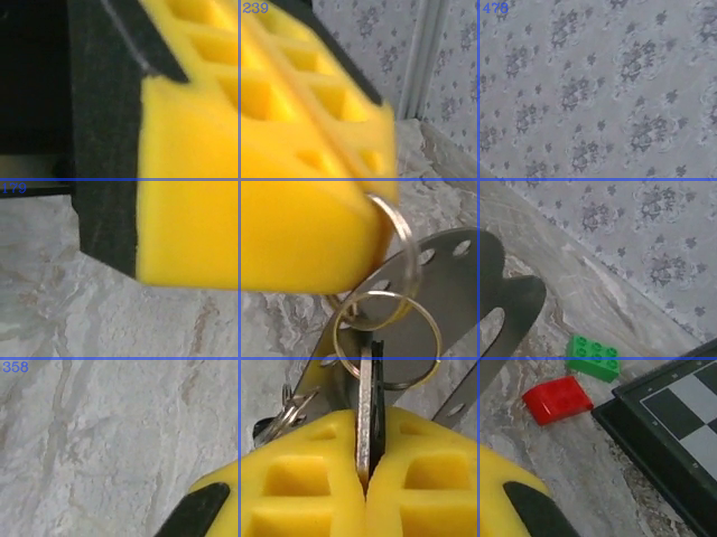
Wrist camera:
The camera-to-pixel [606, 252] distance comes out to 621 mm.
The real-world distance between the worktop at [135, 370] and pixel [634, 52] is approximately 659 mm.
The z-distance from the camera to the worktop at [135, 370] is 399 mm.
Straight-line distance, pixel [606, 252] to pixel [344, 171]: 657 mm.
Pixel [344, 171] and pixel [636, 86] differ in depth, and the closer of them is pixel [344, 171].
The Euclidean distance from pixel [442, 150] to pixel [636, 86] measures 310 mm.
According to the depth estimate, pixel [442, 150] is 777 mm from the camera.
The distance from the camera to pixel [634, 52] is 525 mm.
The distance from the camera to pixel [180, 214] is 65 mm.
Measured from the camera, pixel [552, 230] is 647 mm away.
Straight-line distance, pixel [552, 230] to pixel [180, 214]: 663 mm.
